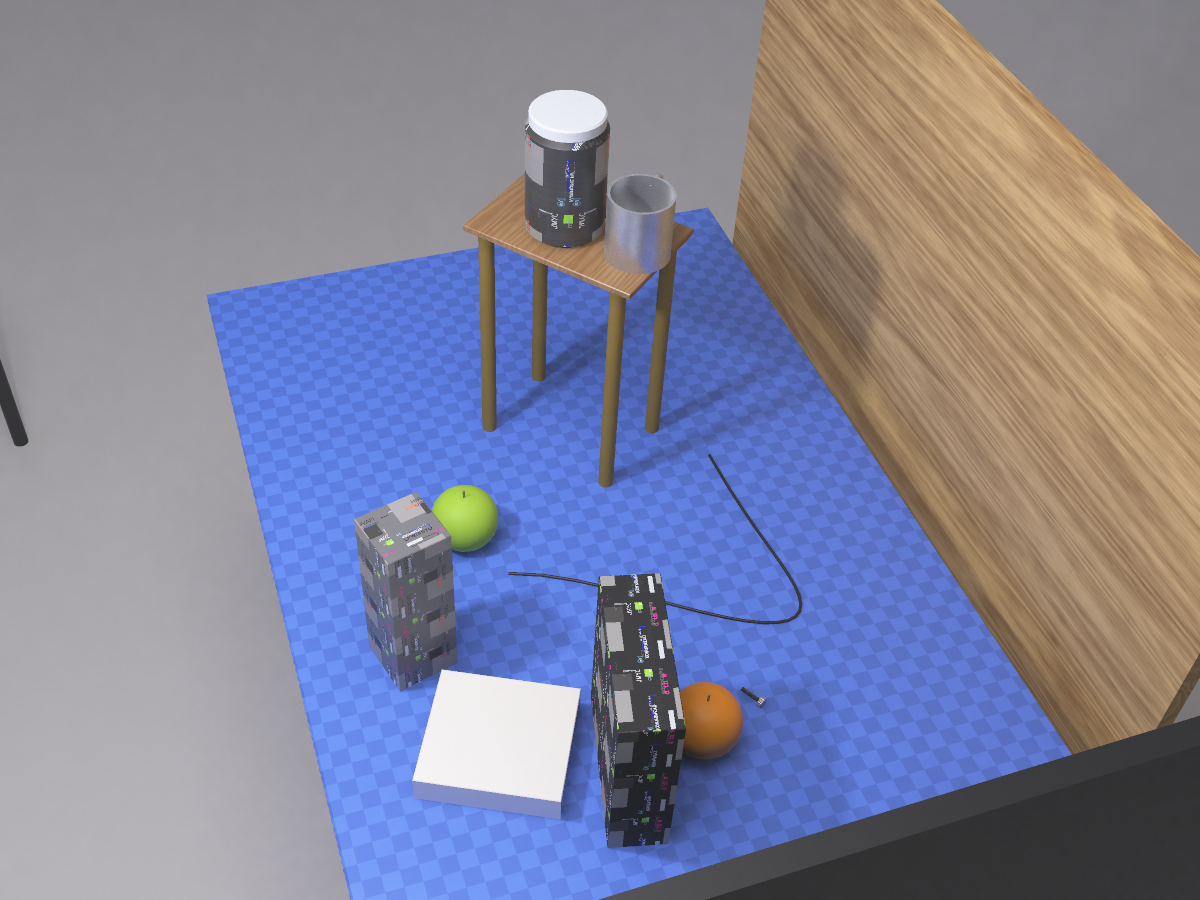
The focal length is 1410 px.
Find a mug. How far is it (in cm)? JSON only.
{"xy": [638, 231], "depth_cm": 145.9}
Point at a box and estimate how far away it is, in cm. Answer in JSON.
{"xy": [636, 710], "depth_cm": 124.1}
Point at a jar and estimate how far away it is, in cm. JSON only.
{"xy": [566, 168], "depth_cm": 144.5}
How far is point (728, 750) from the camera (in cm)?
141.6
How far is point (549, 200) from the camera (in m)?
1.477
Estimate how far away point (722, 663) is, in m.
1.527
